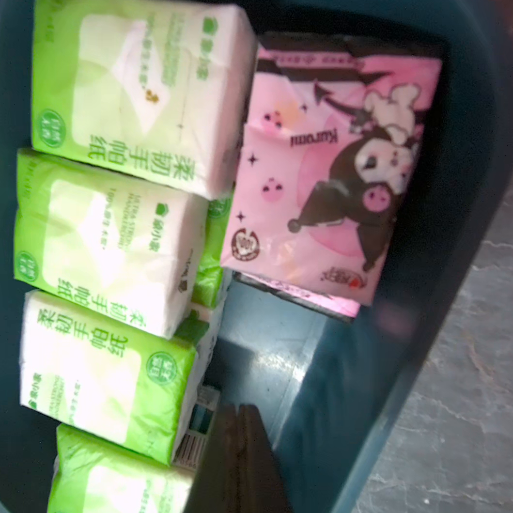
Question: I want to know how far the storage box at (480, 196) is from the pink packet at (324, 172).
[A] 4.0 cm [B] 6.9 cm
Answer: A

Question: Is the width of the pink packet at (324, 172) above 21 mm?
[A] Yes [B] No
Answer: A

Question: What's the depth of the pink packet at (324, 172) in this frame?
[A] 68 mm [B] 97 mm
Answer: B

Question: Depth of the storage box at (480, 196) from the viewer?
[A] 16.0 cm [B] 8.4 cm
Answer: B

